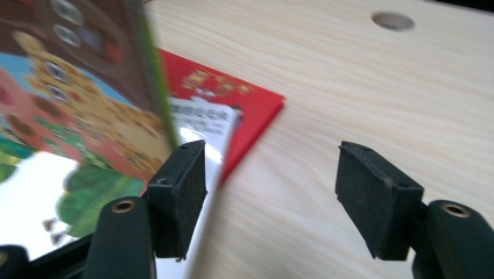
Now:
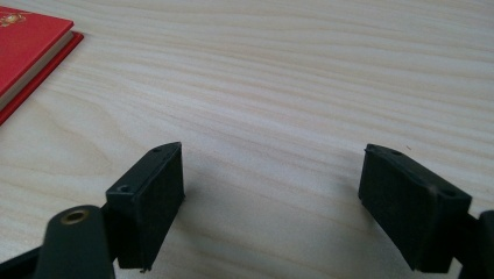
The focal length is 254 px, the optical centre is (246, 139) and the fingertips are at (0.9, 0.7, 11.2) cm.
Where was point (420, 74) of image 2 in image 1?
out of view
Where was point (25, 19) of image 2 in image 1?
[252, 90]
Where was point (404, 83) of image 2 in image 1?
out of view
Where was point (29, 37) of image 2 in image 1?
[258, 104]
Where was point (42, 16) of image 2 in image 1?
[263, 89]
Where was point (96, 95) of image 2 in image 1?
[300, 154]
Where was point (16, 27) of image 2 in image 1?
[250, 95]
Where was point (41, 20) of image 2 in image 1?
[263, 92]
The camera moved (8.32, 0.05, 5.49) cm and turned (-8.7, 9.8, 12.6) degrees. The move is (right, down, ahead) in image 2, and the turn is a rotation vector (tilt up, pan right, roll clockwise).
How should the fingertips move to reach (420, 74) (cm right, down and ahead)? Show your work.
Same point in image 1: out of view, so can't triangulate
Estimated depth ≈ 13.6 cm
Right of the camera = (x - centre x) * depth / focal length = (420 - 246) * 13.6 / 254 = 9.3 cm
Down from the camera = (y - centre y) * depth / focal length = (74 - 139) * 13.6 / 254 = -3.5 cm
From the fingertips = (right, down, depth) - fingertips = (9.3, -3.5, 13.6) - (0.9, 0.7, 11.2) = (8.4, -4.2, 2.4) cm
Between the fingers? no
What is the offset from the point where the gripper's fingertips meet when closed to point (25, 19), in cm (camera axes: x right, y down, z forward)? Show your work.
Same point in image 1: (252, 90)
Lens distortion: small
Corrected for the turn = (252, 90) rotated by (8.7, -9.8, -12.6) degrees = (192, 52)
Parallax in x = 192 - 25 = 167 px
Pixels from centre = 192 - 246 = -54 px
Depth = (focal length * move right - pixels from centre * move ahead) / parallax = (254 * 8.32 - (-54) * 5.49) / 167 = (2113.28 - (-296.46)) / 167 = 2409.74 / 167 = 14.4 cm
Right of the camera = (x - centre x) * depth / focal length = (25 - 246) * 14.4 / 254 = -12.5 cm
Down from the camera = (y - centre y) * depth / focal length = (19 - 139) * 14.4 / 254 = -6.8 cm
From the fingertips = (right, down, depth) - fingertips = (-12.5, -6.8, 14.4) - (0.9, 0.7, 11.2) = (-13.4, -7.5, 3.2) cm
Between the fingers? no
